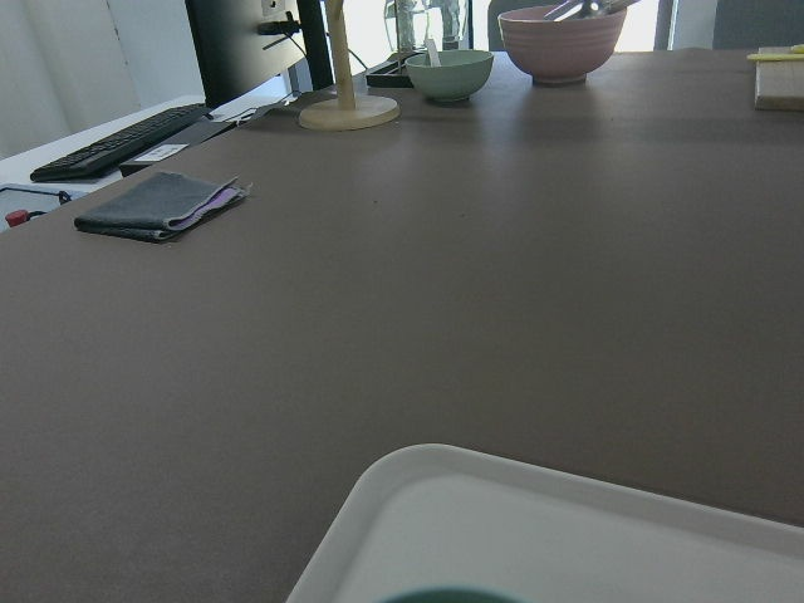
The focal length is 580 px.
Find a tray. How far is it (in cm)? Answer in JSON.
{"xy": [436, 515], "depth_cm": 25.0}
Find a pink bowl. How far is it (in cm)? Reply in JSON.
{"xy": [557, 50], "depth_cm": 85.7}
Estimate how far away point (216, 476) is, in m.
0.283
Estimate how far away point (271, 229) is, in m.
0.533
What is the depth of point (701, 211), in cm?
48.0
